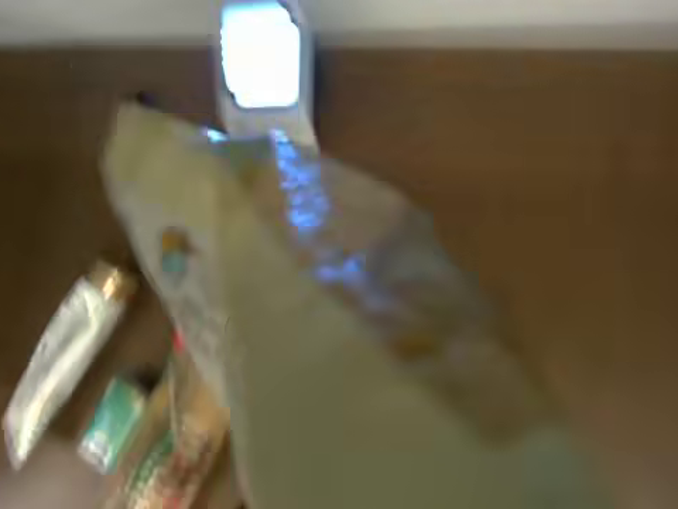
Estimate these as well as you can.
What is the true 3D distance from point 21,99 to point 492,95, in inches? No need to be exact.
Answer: roughly 23 inches
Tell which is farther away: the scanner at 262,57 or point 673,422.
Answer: The farther one is the scanner at 262,57.
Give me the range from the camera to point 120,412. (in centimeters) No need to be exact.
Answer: Close to 44 centimeters.
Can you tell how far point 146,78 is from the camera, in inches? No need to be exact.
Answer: It's about 22 inches away.
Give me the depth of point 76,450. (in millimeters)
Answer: About 467 millimeters.
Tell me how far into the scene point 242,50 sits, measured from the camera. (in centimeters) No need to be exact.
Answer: Roughly 44 centimeters from the viewpoint.
